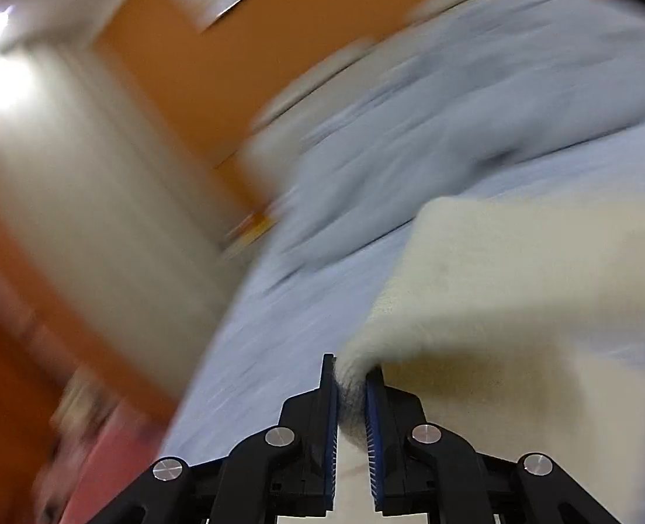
**What's the distance from my viewpoint to point <605, 176>?
(A) 0.42 meters (B) 0.74 meters**
(A)

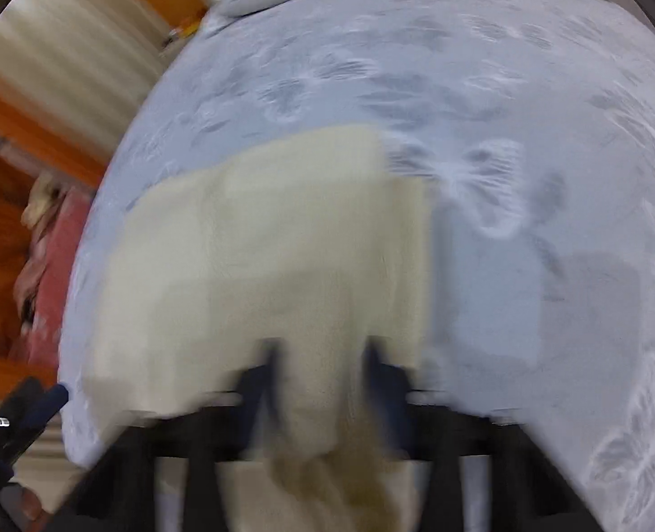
**What's the distance from my viewpoint to point <440, 153>?
(A) 0.18 meters (B) 0.26 meters**
(A)

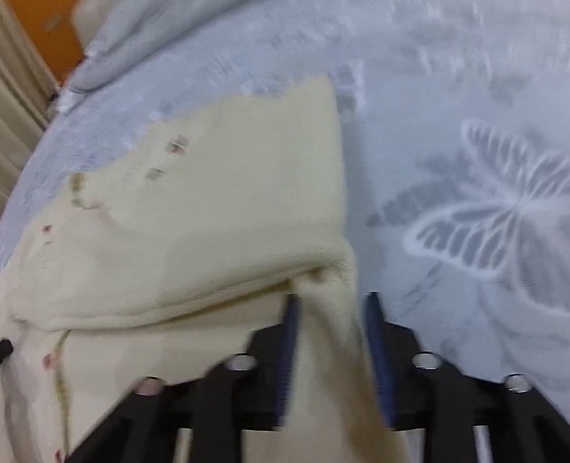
**What's the distance from my viewpoint to point <277, 247>?
(A) 0.14 meters (B) 0.08 meters**
(A)

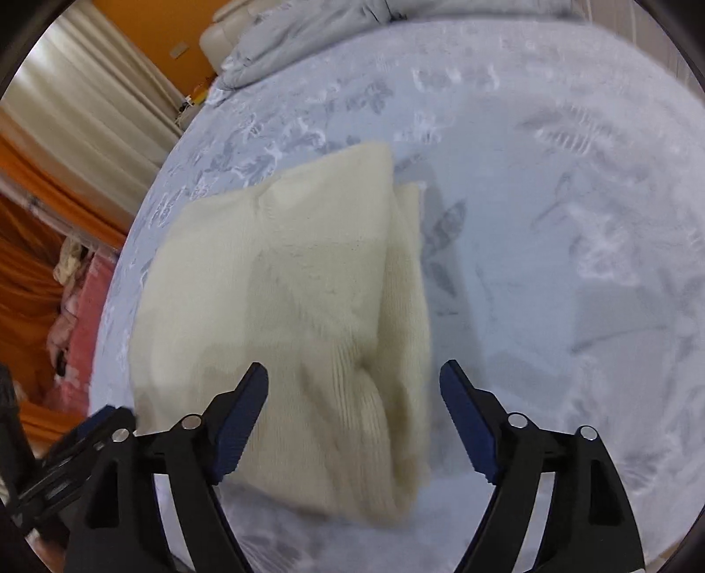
**What's the distance from my viewpoint to point <355, 377>?
(A) 0.07 meters (B) 0.14 meters (C) 0.29 meters (D) 0.03 meters**
(B)

